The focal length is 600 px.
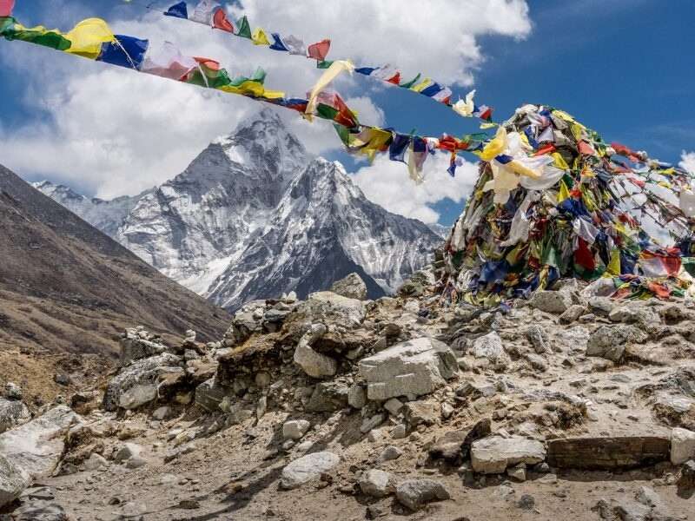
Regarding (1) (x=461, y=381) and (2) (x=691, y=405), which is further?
(1) (x=461, y=381)

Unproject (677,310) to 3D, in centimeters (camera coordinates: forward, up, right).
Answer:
(950, -79, 522)

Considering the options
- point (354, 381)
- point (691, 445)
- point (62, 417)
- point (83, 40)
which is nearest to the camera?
point (691, 445)

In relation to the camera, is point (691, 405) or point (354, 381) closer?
point (691, 405)

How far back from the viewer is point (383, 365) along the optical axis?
8.16m

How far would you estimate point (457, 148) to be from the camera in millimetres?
10016

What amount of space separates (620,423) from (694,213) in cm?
1116

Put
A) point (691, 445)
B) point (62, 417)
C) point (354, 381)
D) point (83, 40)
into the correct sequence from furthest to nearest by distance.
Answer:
point (62, 417) → point (354, 381) → point (83, 40) → point (691, 445)

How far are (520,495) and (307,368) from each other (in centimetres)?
432

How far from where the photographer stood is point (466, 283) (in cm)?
1420

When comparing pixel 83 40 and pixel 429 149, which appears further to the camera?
pixel 429 149

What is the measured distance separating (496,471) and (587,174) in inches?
413

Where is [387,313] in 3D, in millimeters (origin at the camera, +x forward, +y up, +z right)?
(13234, -1159, 872)

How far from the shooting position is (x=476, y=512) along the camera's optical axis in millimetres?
5648

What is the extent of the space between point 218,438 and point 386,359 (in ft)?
10.1

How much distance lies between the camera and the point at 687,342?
8664 millimetres

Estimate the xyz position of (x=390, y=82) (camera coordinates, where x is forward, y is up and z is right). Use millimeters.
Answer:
(11148, 3317, 799)

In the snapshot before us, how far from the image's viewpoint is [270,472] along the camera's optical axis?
7.57 meters

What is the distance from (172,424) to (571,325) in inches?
276

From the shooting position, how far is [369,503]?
245 inches

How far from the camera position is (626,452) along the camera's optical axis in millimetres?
6082

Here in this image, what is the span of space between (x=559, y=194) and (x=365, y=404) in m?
7.21

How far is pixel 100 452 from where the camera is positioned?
9.52 metres
